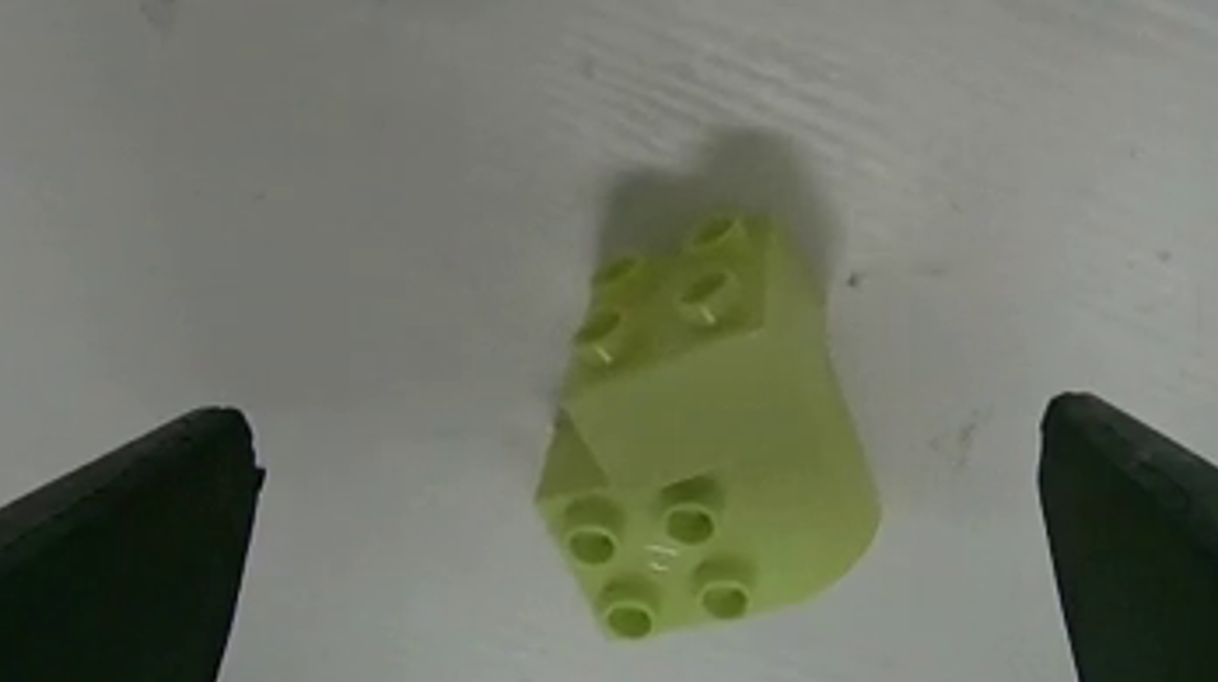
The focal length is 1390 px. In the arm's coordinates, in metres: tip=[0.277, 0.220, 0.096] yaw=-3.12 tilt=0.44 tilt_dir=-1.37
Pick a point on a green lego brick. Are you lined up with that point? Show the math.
Green lego brick: pixel (705, 487)
Going straight down, the gripper lands at: (693, 208)
Error right in the picture ≈ 0.003 m
Error up in the picture ≈ -0.039 m
Picture right, in the arm's axes = (cos(yaw), sin(yaw)) = (cos(-3.12), sin(-3.12)) = (-1.000, -0.022)
Picture up, in the arm's axes = (-sin(yaw), cos(yaw)) = (0.022, -1.000)
Move = error right · picture right + error up · picture up = 0.003 · (-1.000, -0.022) + (-0.039) · (0.022, -1.000) = (-0.004, 0.039) m
Goal = tip + move = (0.277, 0.220) + (-0.004, 0.039) = (0.273, 0.259) m
Distance to move = √((-0.004)² + 0.039²) = 0.039 m
Lined up (within 0.02 m)? 0.039 ≥ 0.02, so no
